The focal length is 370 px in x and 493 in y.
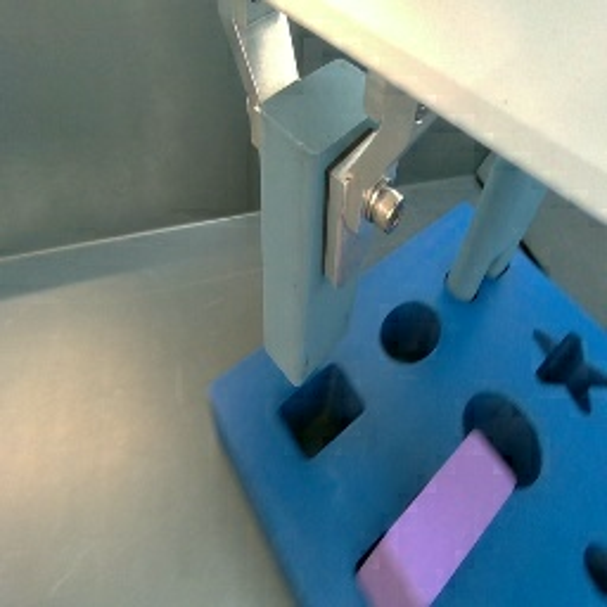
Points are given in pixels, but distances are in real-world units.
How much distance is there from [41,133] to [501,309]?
1.134 feet

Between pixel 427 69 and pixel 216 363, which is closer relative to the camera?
pixel 427 69

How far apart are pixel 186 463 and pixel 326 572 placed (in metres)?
0.110

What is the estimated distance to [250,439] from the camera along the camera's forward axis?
195 mm

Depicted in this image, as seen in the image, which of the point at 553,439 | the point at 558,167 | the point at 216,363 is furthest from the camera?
the point at 216,363

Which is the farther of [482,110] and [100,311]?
[100,311]

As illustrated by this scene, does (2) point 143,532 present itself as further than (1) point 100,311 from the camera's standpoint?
No

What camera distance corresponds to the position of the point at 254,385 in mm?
210

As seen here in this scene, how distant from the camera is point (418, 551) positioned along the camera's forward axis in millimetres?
126

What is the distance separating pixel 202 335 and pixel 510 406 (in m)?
0.211

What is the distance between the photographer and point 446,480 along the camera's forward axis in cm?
13.8

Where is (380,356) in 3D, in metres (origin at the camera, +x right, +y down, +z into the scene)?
(0.051, 0.024, 0.224)

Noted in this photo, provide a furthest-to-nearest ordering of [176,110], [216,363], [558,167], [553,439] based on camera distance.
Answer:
[176,110]
[216,363]
[553,439]
[558,167]

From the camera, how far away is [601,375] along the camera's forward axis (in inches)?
8.90

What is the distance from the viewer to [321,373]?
0.718 ft

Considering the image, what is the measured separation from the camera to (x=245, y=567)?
8.28 inches

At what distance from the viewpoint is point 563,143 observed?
2.40 inches

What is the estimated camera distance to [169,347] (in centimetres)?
27.7

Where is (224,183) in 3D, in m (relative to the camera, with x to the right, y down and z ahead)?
(-0.066, -0.081, 0.334)

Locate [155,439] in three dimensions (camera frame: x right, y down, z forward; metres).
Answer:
(-0.093, 0.068, 0.243)

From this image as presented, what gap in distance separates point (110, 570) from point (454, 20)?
24.5 cm

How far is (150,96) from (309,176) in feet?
0.747

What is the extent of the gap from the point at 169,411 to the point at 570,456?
242 millimetres
